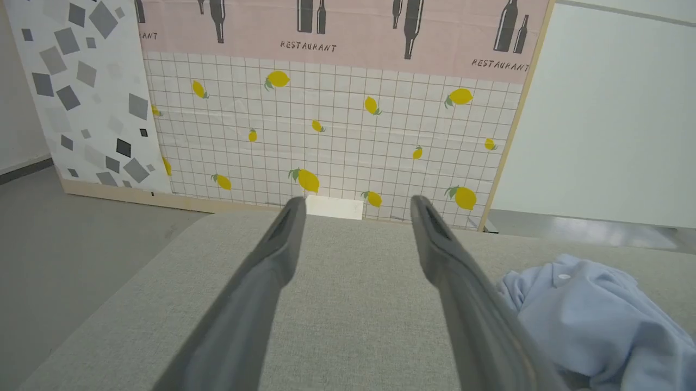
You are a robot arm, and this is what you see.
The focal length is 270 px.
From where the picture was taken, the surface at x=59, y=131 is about 1034 millimeters away.
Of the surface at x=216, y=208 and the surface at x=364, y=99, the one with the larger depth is the surface at x=216, y=208.
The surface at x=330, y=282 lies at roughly 344 millimeters from the camera.
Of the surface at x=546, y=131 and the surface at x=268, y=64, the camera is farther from the surface at x=546, y=131.
